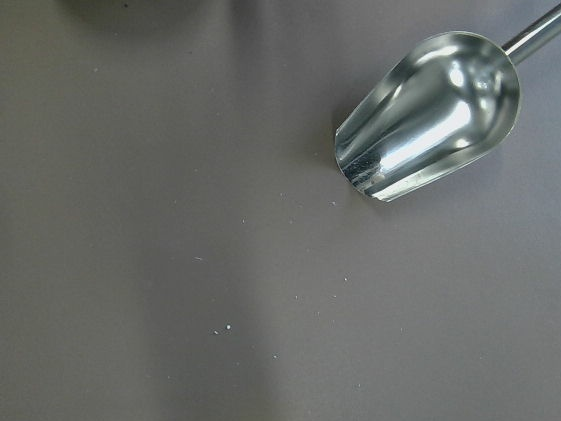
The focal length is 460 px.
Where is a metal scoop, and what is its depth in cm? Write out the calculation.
Location: (429, 117)
Endpoints: (440, 34), (516, 119)
Apparent size = sqrt((516 - 440)^2 + (119 - 34)^2) = 114 px
True size ≈ 8.9 cm
Depth = focal length * true size / apparent size = 460 * 8.9 / 114 = 35.9 cm
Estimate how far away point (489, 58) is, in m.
0.355
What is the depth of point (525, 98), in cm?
39.1
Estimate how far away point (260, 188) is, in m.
0.381
